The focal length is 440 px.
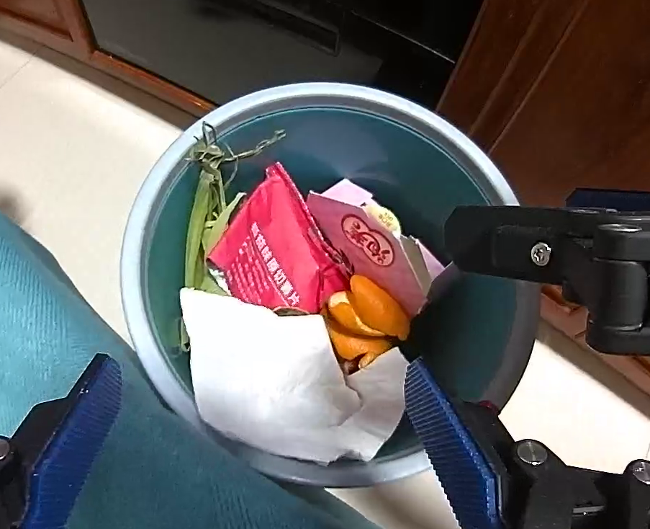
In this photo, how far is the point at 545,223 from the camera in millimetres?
99

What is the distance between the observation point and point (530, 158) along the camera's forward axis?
423mm

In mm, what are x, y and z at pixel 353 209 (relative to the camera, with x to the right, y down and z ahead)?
(19, -36, 292)

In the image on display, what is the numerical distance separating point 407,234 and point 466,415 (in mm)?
268

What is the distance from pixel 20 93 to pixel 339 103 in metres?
0.88

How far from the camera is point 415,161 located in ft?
0.99

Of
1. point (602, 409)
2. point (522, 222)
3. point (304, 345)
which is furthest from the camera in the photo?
point (602, 409)

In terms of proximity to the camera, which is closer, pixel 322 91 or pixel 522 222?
pixel 522 222

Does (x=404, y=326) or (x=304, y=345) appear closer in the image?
(x=304, y=345)

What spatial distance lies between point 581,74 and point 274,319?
324 mm

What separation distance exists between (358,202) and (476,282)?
0.349ft

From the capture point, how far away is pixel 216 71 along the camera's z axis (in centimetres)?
58.0

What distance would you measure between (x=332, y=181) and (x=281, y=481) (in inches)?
9.17

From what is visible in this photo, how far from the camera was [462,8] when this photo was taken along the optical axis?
1.070ft

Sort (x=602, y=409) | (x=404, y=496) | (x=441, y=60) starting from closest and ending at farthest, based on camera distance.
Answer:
(x=441, y=60), (x=404, y=496), (x=602, y=409)

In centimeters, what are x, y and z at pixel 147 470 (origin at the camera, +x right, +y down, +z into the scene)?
(-5.8, 7.1, 13.0)

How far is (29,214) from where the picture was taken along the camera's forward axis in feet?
2.17

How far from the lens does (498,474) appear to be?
7.1 cm

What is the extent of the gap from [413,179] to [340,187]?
58mm

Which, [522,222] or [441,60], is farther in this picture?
[441,60]

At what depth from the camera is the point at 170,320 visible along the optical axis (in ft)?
0.77

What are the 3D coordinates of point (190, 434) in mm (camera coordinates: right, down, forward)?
(-46, 61, 143)

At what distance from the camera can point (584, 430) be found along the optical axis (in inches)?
25.63
